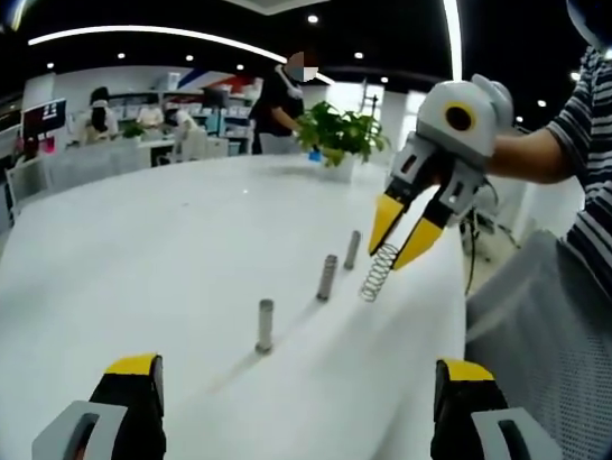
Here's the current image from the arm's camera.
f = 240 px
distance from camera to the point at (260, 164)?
approx. 112.4 centimetres
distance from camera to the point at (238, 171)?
approx. 92.4 centimetres
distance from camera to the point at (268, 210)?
approx. 53.0 centimetres
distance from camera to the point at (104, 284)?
approx. 22.3 centimetres
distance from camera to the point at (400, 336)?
approx. 22.9 centimetres
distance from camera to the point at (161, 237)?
approx. 35.7 centimetres
